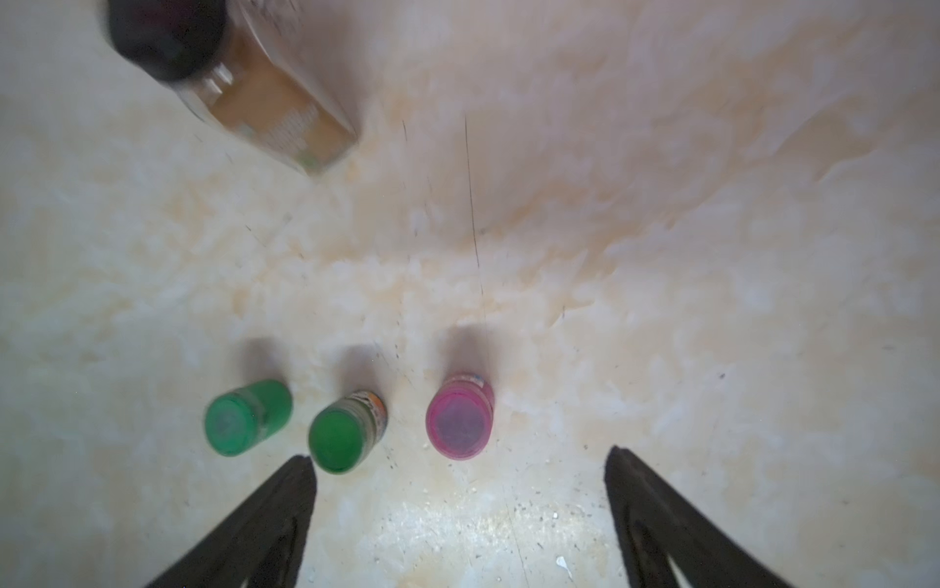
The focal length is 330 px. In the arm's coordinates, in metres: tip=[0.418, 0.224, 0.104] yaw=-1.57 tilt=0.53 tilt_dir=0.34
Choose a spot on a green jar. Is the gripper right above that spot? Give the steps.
Green jar: pixel (249, 413)
Spot straight below the gripper: (486, 397)
Offset right in the image ≈ -0.131 m
Offset up in the image ≈ -0.015 m
Image right, in the arm's axes = (cos(yaw), sin(yaw)) = (cos(-1.57), sin(-1.57)) = (0.001, -1.000)
Image up, in the arm's axes = (-sin(yaw), cos(yaw)) = (1.000, 0.001)
Move = offset right × image right + offset up × image up = -0.131 × (0.001, -1.000) + (-0.015) × (1.000, 0.001) = (-0.015, 0.131) m
Goal = tip + move = (0.418, 0.224) + (-0.015, 0.131) = (0.403, 0.355) m
Distance to move = √((-0.015)² + 0.131²) = 0.132 m
Lined up (within 0.02 m)? 0.132 ≥ 0.02, so no
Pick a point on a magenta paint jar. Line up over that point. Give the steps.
Magenta paint jar: pixel (458, 421)
Spot straight below the gripper: (486, 397)
Offset right in the image ≈ -0.013 m
Offset up in the image ≈ -0.011 m
Image right, in the arm's axes = (cos(yaw), sin(yaw)) = (cos(-1.57), sin(-1.57)) = (0.001, -1.000)
Image up, in the arm's axes = (-sin(yaw), cos(yaw)) = (1.000, 0.001)
Move = offset right × image right + offset up × image up = -0.013 × (0.001, -1.000) + (-0.011) × (1.000, 0.001) = (-0.011, 0.013) m
Goal = tip + move = (0.418, 0.224) + (-0.011, 0.013) = (0.407, 0.237) m
Distance to move = √((-0.011)² + 0.013²) = 0.017 m
Lined up already (within 0.02 m)? 0.017 < 0.02, so yes
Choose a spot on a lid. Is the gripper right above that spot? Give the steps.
Lid: pixel (164, 33)
Spot straight below the gripper: (486, 397)
Offset right in the image ≈ -0.106 m
Offset up in the image ≈ 0.132 m
Image right, in the arm's axes = (cos(yaw), sin(yaw)) = (cos(-1.57), sin(-1.57)) = (0.001, -1.000)
Image up, in the arm's axes = (-sin(yaw), cos(yaw)) = (1.000, 0.001)
Move = offset right × image right + offset up × image up = -0.106 × (0.001, -1.000) + 0.132 × (1.000, 0.001) = (0.132, 0.106) m
Goal = tip + move = (0.418, 0.224) + (0.132, 0.106) = (0.550, 0.330) m
Distance to move = √(0.132² + 0.106²) = 0.169 m
Lined up (within 0.02 m)? 0.169 ≥ 0.02, so no
